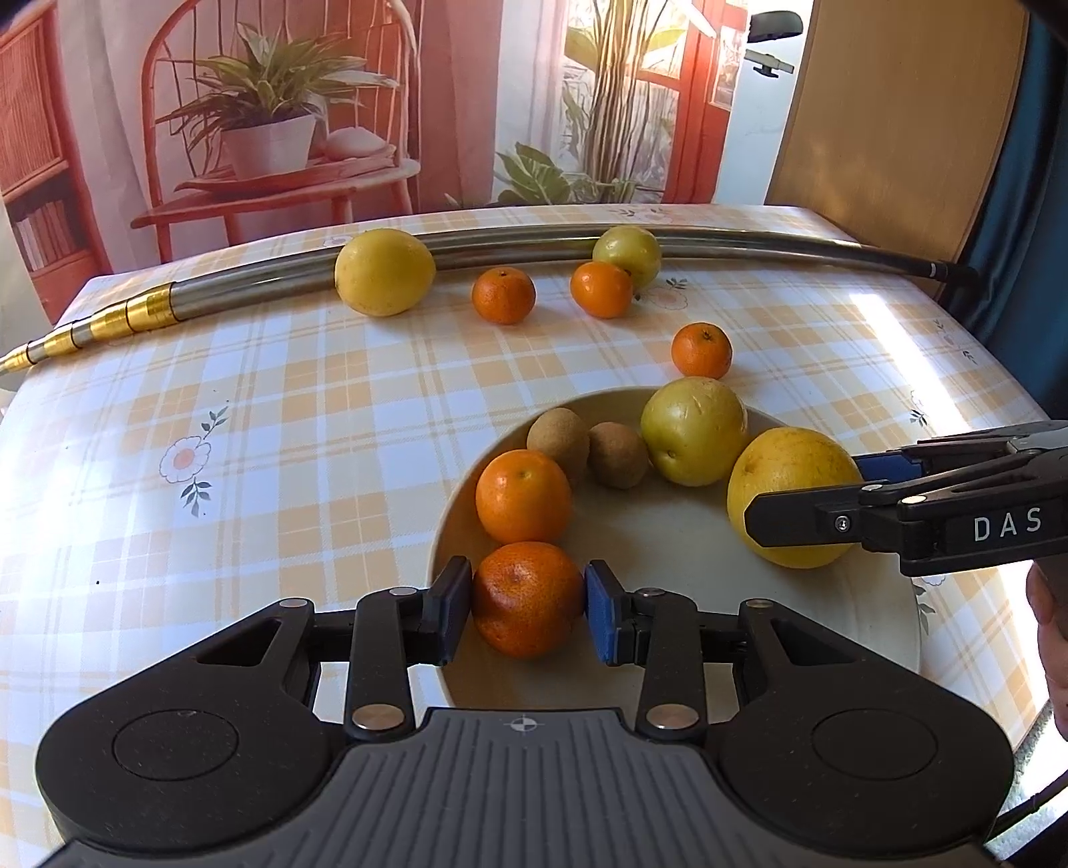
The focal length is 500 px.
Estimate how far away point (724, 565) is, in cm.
19.0
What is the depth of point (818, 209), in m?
0.583
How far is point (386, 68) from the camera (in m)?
0.509
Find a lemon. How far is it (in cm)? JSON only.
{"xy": [384, 272], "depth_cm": 26.6}
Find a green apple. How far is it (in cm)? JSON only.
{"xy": [695, 426], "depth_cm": 19.1}
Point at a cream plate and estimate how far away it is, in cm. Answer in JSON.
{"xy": [661, 535], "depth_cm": 19.8}
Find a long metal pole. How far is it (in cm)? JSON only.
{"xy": [165, 306], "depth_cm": 27.2}
